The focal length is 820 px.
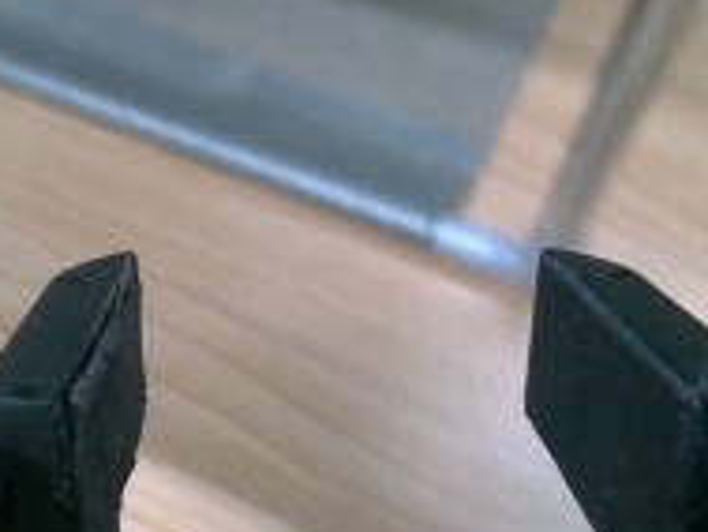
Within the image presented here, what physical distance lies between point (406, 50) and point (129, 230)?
0.347 ft

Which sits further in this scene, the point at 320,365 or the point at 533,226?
the point at 533,226

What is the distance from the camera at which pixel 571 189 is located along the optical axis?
18.3 cm

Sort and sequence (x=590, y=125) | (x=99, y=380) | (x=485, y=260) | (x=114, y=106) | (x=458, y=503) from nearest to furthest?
1. (x=99, y=380)
2. (x=590, y=125)
3. (x=458, y=503)
4. (x=485, y=260)
5. (x=114, y=106)

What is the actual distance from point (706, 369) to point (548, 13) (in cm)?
22.0

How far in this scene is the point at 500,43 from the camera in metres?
0.266

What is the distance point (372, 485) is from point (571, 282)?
0.119 m

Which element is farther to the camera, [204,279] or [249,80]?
[249,80]

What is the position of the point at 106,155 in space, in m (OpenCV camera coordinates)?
(-0.076, -0.034, 0.243)

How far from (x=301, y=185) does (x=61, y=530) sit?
0.172m

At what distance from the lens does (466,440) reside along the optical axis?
0.674 ft

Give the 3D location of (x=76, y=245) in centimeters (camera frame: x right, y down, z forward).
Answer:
(-8.0, -0.6, 22.9)

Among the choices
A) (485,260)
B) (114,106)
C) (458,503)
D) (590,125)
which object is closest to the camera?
(590,125)

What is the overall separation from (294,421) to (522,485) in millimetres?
57

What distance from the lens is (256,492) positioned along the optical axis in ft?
0.647

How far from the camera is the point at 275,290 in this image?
8.80 inches

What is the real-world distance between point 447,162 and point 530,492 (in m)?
0.096

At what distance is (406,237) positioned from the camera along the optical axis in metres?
0.231

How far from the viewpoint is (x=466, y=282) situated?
0.741 feet

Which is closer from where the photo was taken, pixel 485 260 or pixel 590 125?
pixel 590 125

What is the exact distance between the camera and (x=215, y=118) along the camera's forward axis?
24.9 cm

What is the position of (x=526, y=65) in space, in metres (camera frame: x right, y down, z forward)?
(0.054, -0.063, 0.262)

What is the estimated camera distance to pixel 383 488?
0.199m
